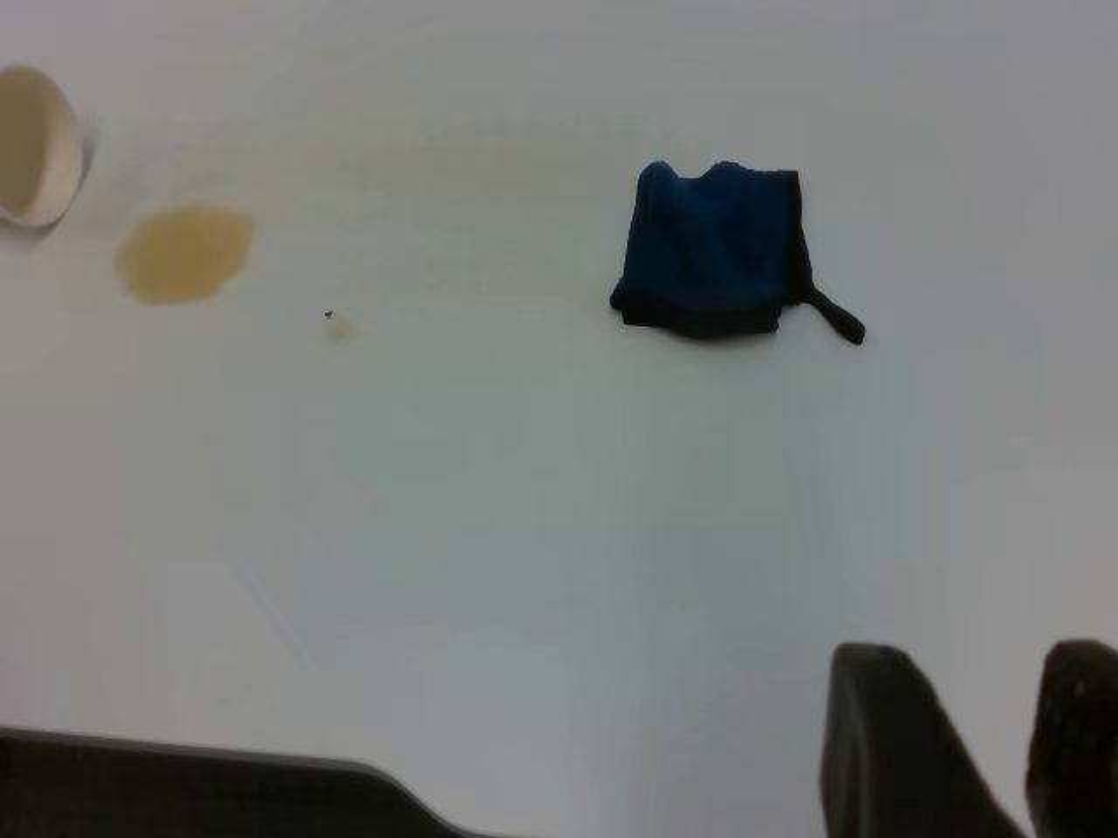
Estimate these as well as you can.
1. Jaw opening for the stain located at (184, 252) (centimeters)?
7.6
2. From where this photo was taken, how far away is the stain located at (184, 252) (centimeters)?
62.7
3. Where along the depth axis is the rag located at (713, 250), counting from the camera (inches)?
23.5
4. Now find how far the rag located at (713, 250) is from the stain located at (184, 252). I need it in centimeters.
30.8
